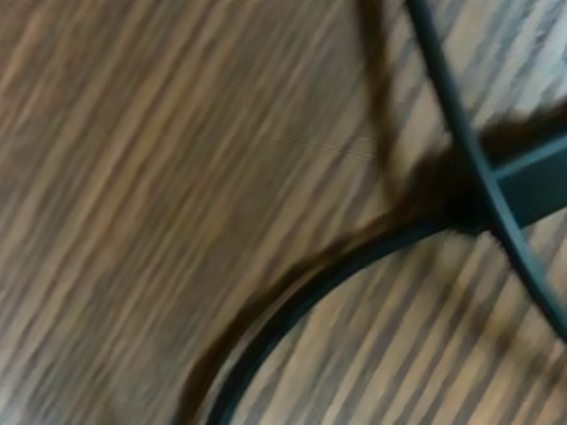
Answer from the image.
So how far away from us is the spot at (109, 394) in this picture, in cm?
Approximately 10.3 centimeters.

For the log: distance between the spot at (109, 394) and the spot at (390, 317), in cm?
Roughly 4.4 centimeters in a straight line.

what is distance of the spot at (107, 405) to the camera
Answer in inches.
It's about 4.1 inches away.

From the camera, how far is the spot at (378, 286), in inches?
4.1 inches or so.

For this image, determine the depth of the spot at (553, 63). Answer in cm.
About 10.2 centimeters from the camera.

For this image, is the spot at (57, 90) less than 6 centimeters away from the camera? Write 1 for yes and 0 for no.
0

